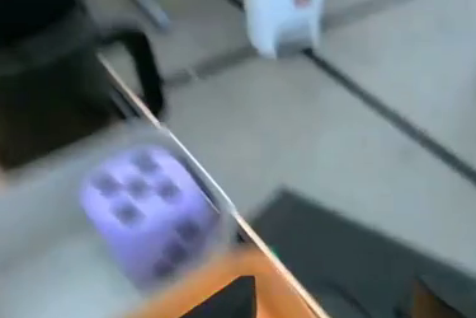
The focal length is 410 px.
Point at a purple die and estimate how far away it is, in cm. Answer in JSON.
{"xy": [149, 210], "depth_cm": 29.1}
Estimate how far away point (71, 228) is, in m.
0.36
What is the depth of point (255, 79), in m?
1.86
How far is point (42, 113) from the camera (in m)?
0.35
